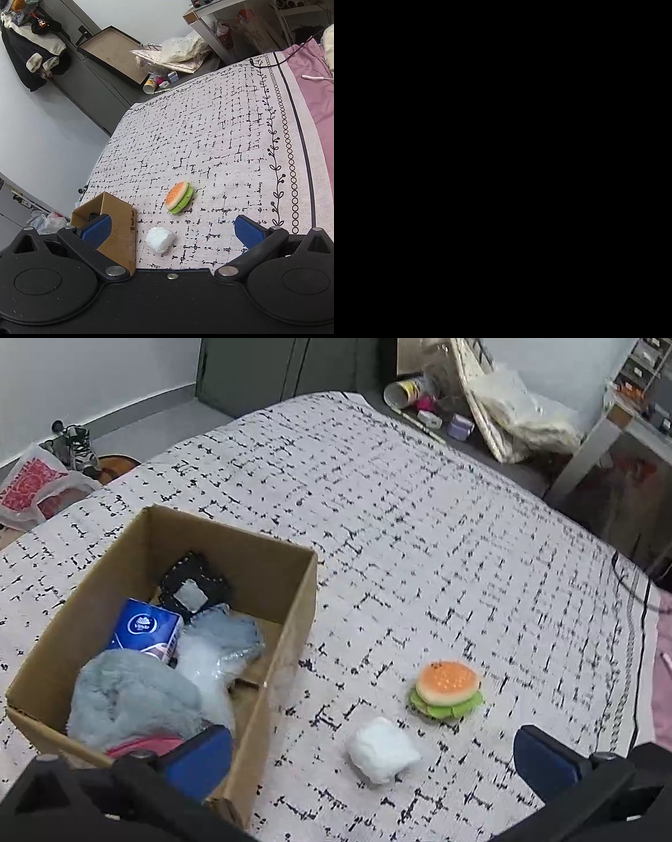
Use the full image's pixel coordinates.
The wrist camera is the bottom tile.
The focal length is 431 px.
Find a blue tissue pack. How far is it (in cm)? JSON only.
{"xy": [144, 631], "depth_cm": 30.3}
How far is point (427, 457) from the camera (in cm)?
65.3
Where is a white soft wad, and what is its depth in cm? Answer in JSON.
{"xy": [381, 750], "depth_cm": 28.9}
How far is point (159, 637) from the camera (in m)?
0.306
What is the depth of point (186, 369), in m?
1.354
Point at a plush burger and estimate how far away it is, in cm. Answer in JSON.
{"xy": [445, 688], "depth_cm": 33.9}
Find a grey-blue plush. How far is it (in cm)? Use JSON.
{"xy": [130, 697], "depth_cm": 22.6}
